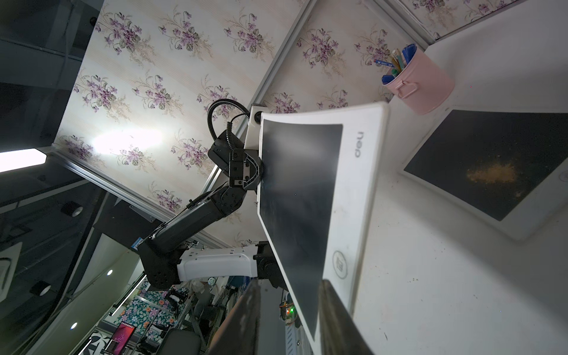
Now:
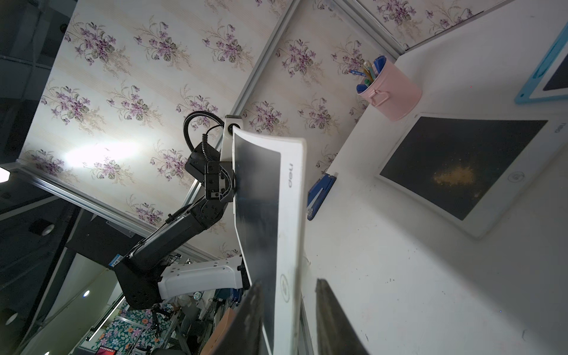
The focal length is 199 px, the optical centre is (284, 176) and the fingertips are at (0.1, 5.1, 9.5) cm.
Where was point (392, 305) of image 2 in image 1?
[415, 304]
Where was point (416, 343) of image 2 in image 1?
[441, 345]
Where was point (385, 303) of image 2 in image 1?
[407, 302]
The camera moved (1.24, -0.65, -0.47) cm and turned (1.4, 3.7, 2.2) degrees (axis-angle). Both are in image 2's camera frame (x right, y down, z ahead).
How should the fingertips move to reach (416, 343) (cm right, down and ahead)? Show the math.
Match in image 1: (441, 345)
Lens distortion: small
Without the rotation = (441, 345) rotated by (-1.4, -3.7, -2.2) degrees = (430, 339)
Disparity in x = 430 - 416 = 14 px
Pixels from centre = 430 - 284 = 146 px
Depth = (focal length * move right - pixels from centre * move ahead) / disparity = (199 * 1.24 - 146 * (-0.47)) / 14 = (246.76 - (-68.62)) / 14 = 315.38 / 14 = 22.5 cm
Right of the camera ~ 14.9 cm
Down from the camera ~ 17.5 cm
From the fingertips = (right, down, depth) - fingertips = (14.9, 17.5, 22.5) - (0.1, 5.1, 9.5) = (14.8, 12.4, 13.0) cm
Between the fingers? no
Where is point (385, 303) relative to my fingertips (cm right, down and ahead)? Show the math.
Match in image 1: (407, 302)
Lens distortion: small
Without the rotation = (407, 302) rotated by (-1.4, -3.7, -2.2) degrees = (396, 299)
Disparity in x = 396 - 385 = 11 px
Pixels from centre = 396 - 284 = 112 px
Depth = (focal length * move right - pixels from centre * move ahead) / disparity = (199 * 1.24 - 112 * (-0.47)) / 11 = (246.76 - (-52.64)) / 11 = 299.4 / 11 = 27.2 cm
Right of the camera ~ 13.7 cm
Down from the camera ~ 16.1 cm
From the fingertips = (right, down, depth) - fingertips = (13.7, 16.1, 27.2) - (0.1, 5.1, 9.5) = (13.6, 11.0, 17.7) cm
Between the fingers? no
